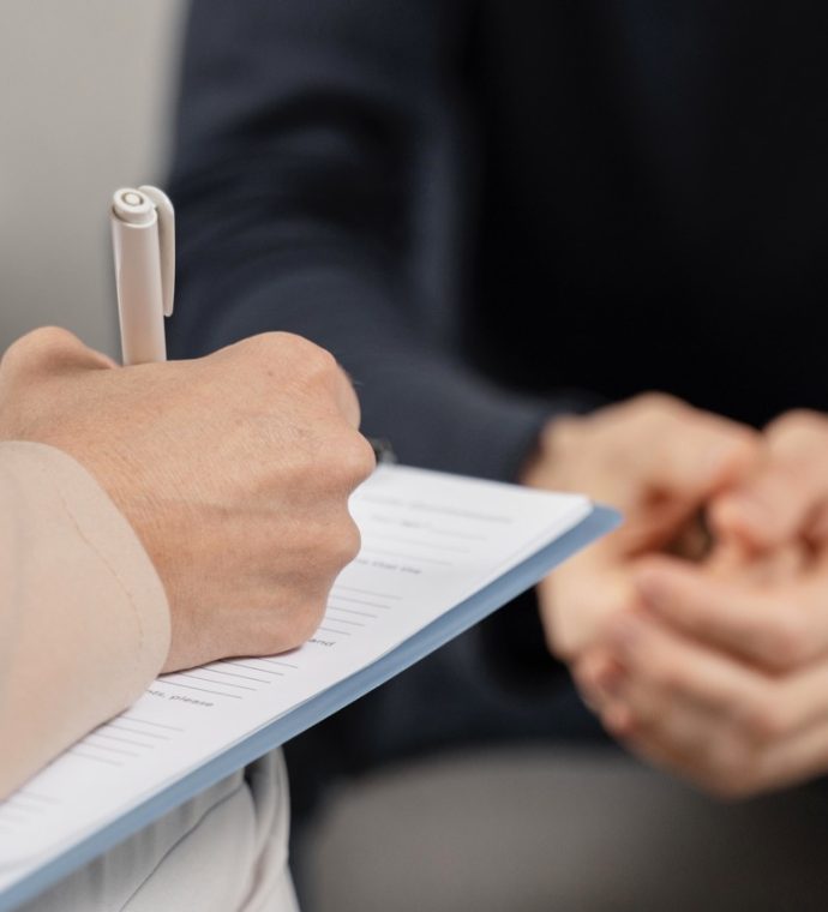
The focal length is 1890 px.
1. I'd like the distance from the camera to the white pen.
0.556 m
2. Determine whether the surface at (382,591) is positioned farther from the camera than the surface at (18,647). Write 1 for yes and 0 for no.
1
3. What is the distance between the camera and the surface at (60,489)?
0.510 m
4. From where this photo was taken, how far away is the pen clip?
0.563 m
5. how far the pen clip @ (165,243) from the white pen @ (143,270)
0.013 m
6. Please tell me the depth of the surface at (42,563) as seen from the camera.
0.499 m
